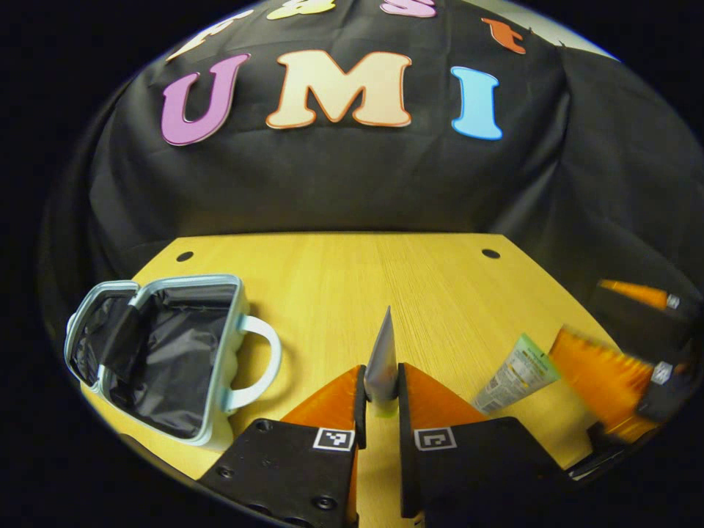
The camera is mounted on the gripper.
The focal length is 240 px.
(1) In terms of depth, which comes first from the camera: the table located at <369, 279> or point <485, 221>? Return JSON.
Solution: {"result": "table located at <369, 279>"}
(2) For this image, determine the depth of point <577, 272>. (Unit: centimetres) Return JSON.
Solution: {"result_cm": 53.6}
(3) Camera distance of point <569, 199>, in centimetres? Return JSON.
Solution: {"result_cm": 51.3}
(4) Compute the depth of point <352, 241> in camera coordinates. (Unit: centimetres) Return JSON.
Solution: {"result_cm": 61.4}
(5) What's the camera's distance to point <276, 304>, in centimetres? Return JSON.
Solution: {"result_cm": 40.3}
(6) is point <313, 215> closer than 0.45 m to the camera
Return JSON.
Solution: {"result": false}
